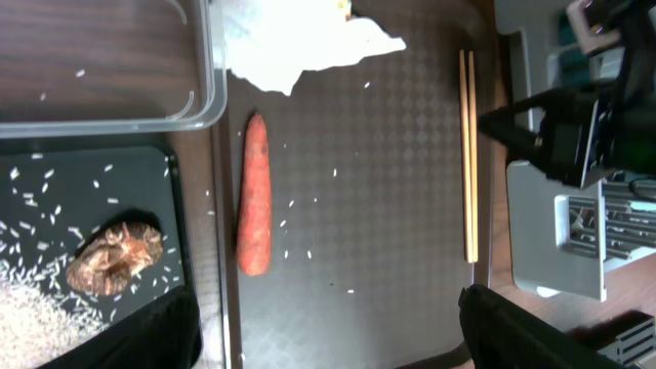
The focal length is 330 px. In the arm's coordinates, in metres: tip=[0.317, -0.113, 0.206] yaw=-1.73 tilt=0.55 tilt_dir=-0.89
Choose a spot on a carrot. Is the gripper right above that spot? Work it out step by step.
Carrot: at (253, 231)
Where the gripper would land: (241, 213)
Gap right in the image ≈ 0.008 m
Gap up in the image ≈ -0.014 m
Image right, in the arm's axes = (cos(yaw), sin(yaw)) = (cos(-1.73), sin(-1.73)) = (-0.159, -0.987)
Image up, in the arm's axes = (-sin(yaw), cos(yaw)) = (0.987, -0.159)
Move = gap right * image right + gap up * image up = 0.008 * (-0.159, -0.987) + (-0.014) * (0.987, -0.159) = (-0.015, -0.006) m
Target = tip + move = (0.317, -0.113) + (-0.015, -0.006) = (0.302, -0.119) m
Distance to move = sqrt((-0.015)^2 + (-0.006)^2) = 0.016 m
Lined up (within 0.02 m)? 0.016 < 0.02, so yes
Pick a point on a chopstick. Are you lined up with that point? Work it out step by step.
Chopstick: at (469, 254)
Where the gripper would land: (241, 213)
Gap right in the image ≈ 0.264 m
Gap up in the image ≈ -0.063 m
Image right, in the arm's axes = (cos(yaw), sin(yaw)) = (cos(-1.73), sin(-1.73)) = (-0.159, -0.987)
Image up, in the arm's axes = (-sin(yaw), cos(yaw)) = (0.987, -0.159)
Move = gap right * image right + gap up * image up = 0.264 * (-0.159, -0.987) + (-0.063) * (0.987, -0.159) = (-0.104, -0.251) m
Target = tip + move = (0.317, -0.113) + (-0.104, -0.251) = (0.213, -0.364) m
Distance to move = sqrt((-0.104)^2 + (-0.251)^2) = 0.272 m
Lined up (within 0.02 m)? 0.272 >= 0.02, so no
